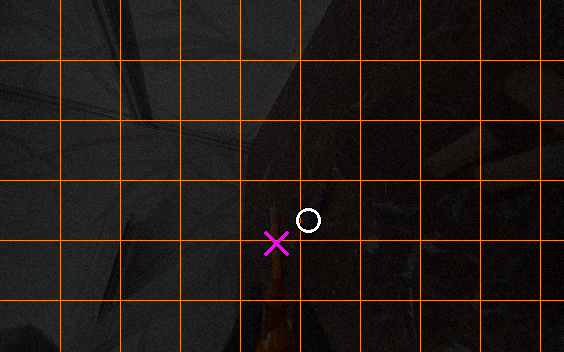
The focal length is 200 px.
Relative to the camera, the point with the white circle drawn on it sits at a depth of 28.2 cm.
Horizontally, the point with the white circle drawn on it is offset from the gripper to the right.
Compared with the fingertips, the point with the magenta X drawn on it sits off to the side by 0.6 cm right.
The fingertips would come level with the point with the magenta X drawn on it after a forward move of 22.3 cm.
